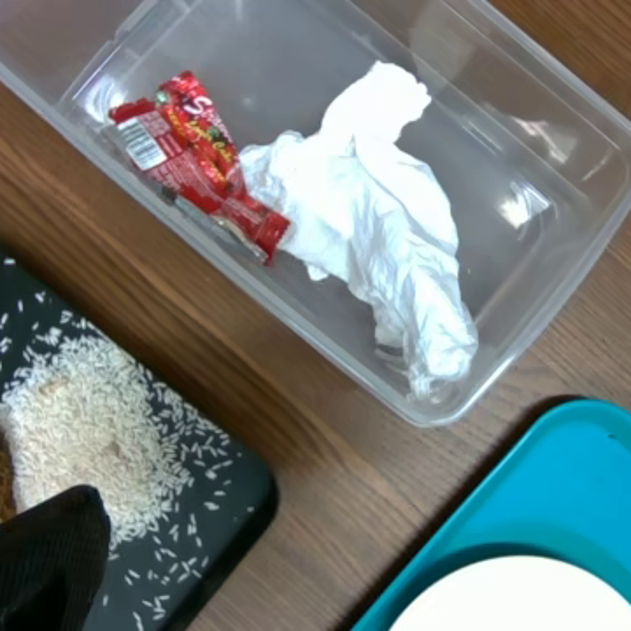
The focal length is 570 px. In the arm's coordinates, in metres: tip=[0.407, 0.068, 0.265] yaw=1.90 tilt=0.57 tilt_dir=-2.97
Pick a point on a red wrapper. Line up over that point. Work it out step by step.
Red wrapper: pixel (179, 146)
Spot straight below the gripper: (337, 416)
Offset right in the image: about -0.100 m
Offset up in the image: about 0.165 m
Image right, in the arm's axes = (cos(yaw), sin(yaw)) = (cos(1.90), sin(1.90)) = (-0.323, 0.946)
Image up, in the arm's axes = (-sin(yaw), cos(yaw)) = (-0.946, -0.323)
Move = offset right * image right + offset up * image up = -0.100 * (-0.323, 0.946) + 0.165 * (-0.946, -0.323) = (-0.124, -0.148) m
New position = tip + move = (0.407, 0.068) + (-0.124, -0.148) = (0.283, -0.080) m
Length of the move = sqrt((-0.124)^2 + (-0.148)^2) = 0.193 m
Lined up before the move (within 0.02 m)? 0.193 >= 0.02, so no
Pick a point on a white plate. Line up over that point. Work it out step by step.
White plate: pixel (510, 593)
Spot straight below the gripper: (337, 416)
Offset right in the image: about 0.111 m
Offset up in the image: about -0.110 m
Image right, in the arm's axes = (cos(yaw), sin(yaw)) = (cos(1.90), sin(1.90)) = (-0.323, 0.946)
Image up, in the arm's axes = (-sin(yaw), cos(yaw)) = (-0.946, -0.323)
Move = offset right * image right + offset up * image up = 0.111 * (-0.323, 0.946) + (-0.110) * (-0.946, -0.323) = (0.068, 0.141) m
New position = tip + move = (0.407, 0.068) + (0.068, 0.141) = (0.475, 0.209) m
Length of the move = sqrt(0.068^2 + 0.141^2) = 0.157 m
Lined up before the move (within 0.02 m)? 0.157 >= 0.02, so no
